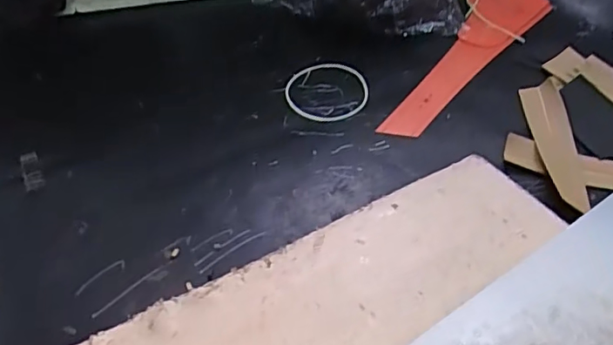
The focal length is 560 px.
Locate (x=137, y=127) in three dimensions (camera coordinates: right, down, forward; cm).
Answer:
(-14.0, -3.7, 46.5)

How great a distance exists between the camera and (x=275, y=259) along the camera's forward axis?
0.311m

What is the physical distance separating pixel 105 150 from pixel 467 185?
27.7 centimetres

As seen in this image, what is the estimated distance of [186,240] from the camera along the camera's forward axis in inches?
14.02

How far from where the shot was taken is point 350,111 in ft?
1.465

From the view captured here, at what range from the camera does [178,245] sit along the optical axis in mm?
354

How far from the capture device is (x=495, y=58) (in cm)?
49.4

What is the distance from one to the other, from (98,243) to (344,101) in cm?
21.5

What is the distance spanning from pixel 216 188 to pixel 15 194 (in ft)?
0.481

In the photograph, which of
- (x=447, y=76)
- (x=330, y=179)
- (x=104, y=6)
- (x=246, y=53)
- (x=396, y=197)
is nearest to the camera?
(x=396, y=197)

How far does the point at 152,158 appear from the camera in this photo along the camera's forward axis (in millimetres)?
434

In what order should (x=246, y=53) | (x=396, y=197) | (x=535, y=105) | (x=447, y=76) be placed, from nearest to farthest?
(x=396, y=197) → (x=535, y=105) → (x=447, y=76) → (x=246, y=53)

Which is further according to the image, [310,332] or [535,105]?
[535,105]

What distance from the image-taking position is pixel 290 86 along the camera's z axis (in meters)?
0.471

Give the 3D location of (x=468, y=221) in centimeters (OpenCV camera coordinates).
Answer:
(9.3, 2.8, 32.4)

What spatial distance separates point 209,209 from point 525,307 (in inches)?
8.26

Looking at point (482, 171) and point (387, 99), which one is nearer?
point (482, 171)

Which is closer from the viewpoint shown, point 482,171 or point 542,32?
point 482,171

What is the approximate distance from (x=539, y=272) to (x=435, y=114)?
0.637ft

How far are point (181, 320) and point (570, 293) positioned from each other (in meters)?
0.189

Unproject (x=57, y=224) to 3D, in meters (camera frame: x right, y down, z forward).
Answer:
(-0.164, 0.034, 0.370)

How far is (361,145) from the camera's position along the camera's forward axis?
16.42 inches

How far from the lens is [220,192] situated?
15.41 inches
